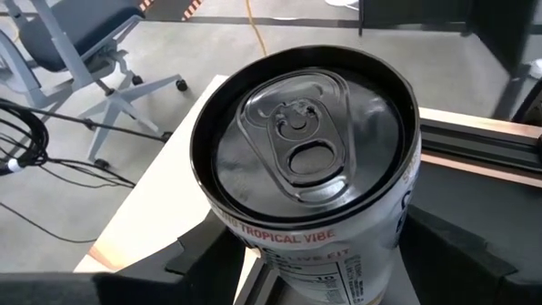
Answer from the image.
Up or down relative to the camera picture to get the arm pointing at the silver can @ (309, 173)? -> Up.
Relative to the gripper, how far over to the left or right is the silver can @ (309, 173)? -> 7 millimetres left.
